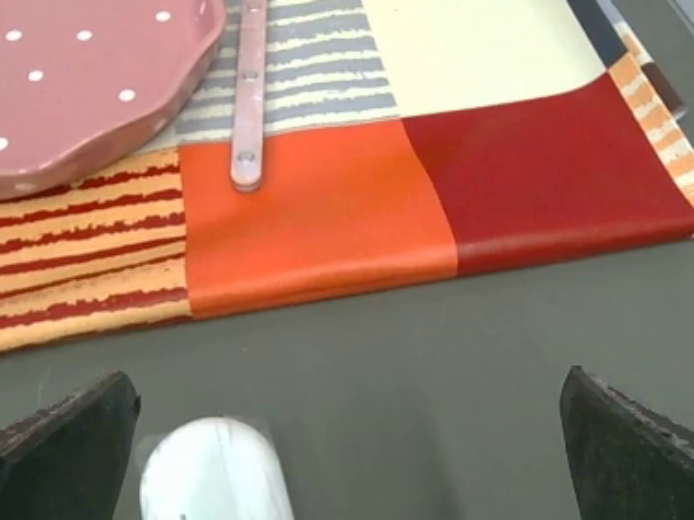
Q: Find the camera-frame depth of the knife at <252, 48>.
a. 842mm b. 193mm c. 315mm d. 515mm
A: c
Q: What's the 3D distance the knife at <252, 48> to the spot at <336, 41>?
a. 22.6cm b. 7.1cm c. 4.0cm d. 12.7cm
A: c
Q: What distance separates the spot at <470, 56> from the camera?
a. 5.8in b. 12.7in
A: b
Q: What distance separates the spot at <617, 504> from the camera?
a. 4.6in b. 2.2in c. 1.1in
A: a
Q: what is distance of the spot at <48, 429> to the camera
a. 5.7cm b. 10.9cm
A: b
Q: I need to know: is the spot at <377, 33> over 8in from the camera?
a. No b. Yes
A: b
